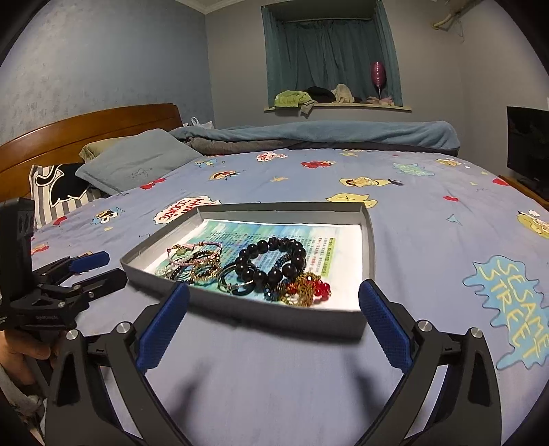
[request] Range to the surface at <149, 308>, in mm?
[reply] about 78mm
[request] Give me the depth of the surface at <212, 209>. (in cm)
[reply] about 37cm
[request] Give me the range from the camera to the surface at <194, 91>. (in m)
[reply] about 1.85m
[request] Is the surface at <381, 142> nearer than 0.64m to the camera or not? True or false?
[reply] false
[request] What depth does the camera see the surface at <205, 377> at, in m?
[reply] about 0.12m
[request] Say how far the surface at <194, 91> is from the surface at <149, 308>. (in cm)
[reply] about 245cm
